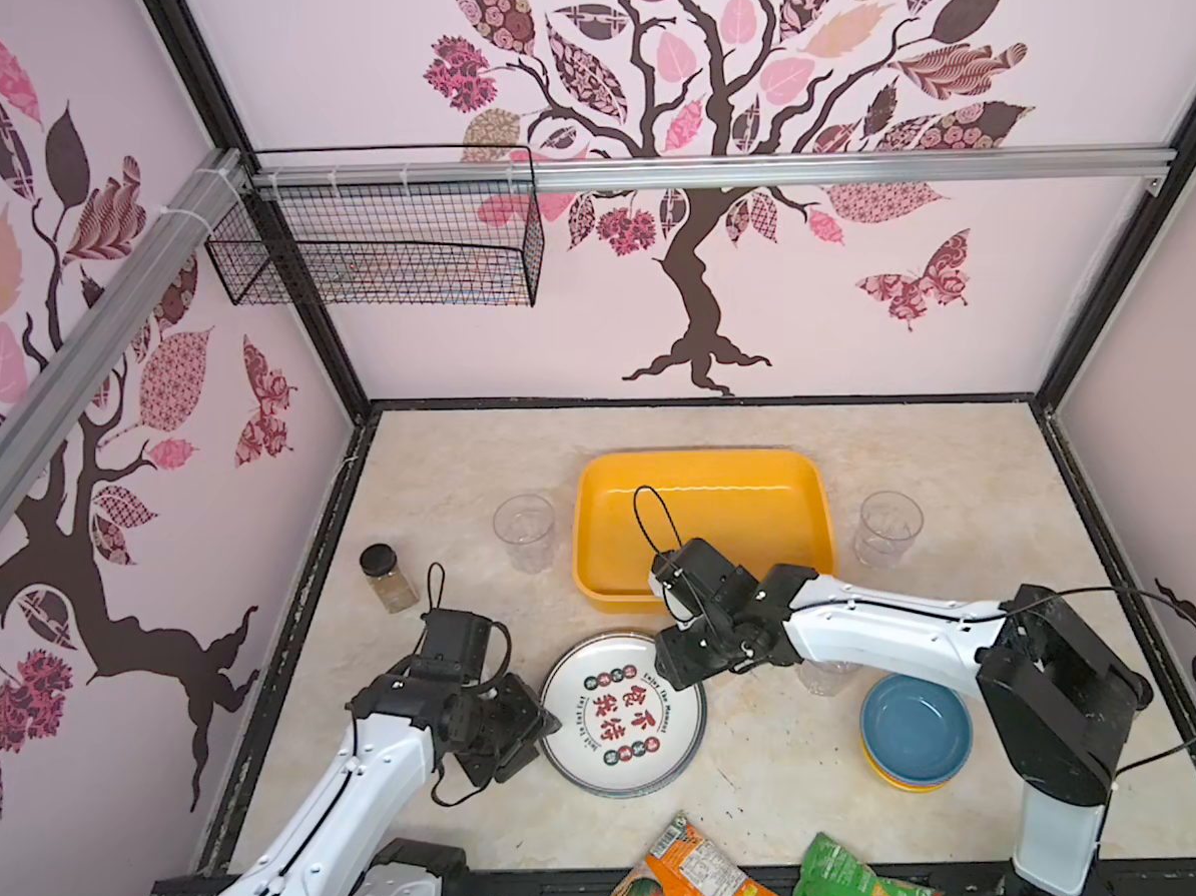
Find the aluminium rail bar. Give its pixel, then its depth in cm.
(206, 199), 82.9 cm
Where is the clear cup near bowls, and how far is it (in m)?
(825, 679), 0.889 m
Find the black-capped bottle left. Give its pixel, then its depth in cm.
(393, 590), 93.7 cm
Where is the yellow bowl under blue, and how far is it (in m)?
(905, 787), 0.787 m
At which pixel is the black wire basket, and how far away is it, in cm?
(442, 246), 81.2 cm
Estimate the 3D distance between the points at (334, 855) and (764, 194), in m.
0.899
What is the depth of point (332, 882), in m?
0.457
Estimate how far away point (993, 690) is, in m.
0.475
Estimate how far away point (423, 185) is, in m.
0.917
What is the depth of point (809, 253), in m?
1.074
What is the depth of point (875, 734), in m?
0.822
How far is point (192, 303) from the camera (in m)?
0.855
